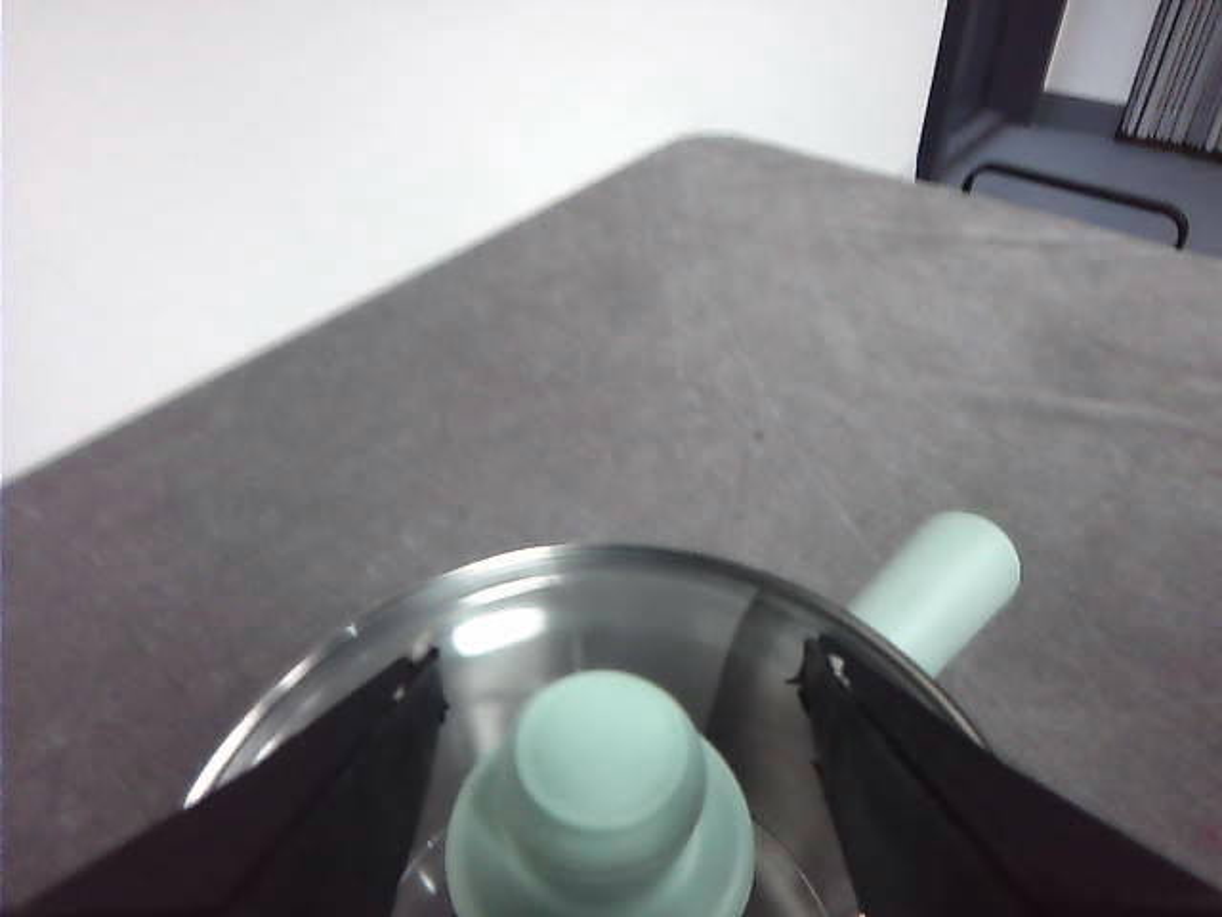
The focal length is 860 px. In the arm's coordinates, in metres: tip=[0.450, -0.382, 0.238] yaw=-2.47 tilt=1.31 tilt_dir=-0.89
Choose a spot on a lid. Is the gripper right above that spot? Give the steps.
Lid: at (711, 629)
Where the gripper would land: (637, 734)
Gap right in the image ≈ 0.017 m
Gap up in the image ≈ 0.065 m
Image right, in the arm's axes = (cos(yaw), sin(yaw)) = (cos(-2.47), sin(-2.47)) = (-0.783, -0.622)
Image up, in the arm's axes = (-sin(yaw), cos(yaw)) = (0.622, -0.783)
Move = gap right × image right + gap up × image up = 0.017 × (-0.783, -0.622) + 0.065 × (0.622, -0.783) = (0.027, -0.061) m
Target = tip + move = (0.450, -0.382) + (0.027, -0.061) = (0.477, -0.443) m
Length of the move = √(0.027² + (-0.061)²) = 0.067 m
Lined up (within 0.02 m)? 0.067 ≥ 0.02, so no
